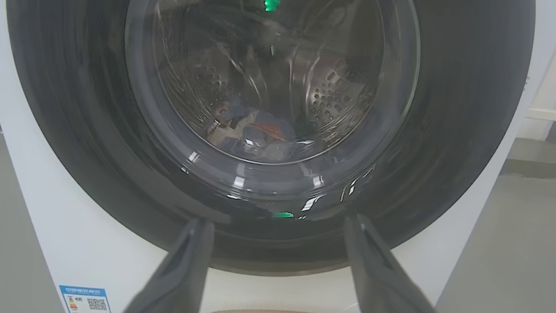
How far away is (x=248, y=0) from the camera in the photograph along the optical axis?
14.60 inches

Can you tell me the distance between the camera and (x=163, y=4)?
360 mm

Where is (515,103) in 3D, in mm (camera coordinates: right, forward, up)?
(233, 328, 52)

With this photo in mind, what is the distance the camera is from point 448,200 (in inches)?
14.77

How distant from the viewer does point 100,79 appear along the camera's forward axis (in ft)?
1.161

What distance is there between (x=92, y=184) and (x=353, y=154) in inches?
12.04

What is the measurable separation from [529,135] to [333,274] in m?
1.544

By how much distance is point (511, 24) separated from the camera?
0.303 m

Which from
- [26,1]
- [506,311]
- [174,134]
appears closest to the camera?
[26,1]

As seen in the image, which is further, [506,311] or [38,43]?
[506,311]

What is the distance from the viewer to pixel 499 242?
35.91 inches

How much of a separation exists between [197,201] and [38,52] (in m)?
0.210

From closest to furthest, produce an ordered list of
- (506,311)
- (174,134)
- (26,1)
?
(26,1)
(174,134)
(506,311)

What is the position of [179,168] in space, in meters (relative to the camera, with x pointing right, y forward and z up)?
(-0.118, 0.412, -0.015)

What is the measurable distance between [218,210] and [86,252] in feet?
0.697

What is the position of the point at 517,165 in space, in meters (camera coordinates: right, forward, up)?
(0.949, 1.302, -0.037)

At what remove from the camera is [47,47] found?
317mm

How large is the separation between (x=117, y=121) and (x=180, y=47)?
4.18 inches

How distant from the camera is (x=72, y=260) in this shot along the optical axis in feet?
1.533

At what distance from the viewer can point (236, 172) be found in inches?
17.31

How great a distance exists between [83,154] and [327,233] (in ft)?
0.934

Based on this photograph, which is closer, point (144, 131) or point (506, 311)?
point (144, 131)
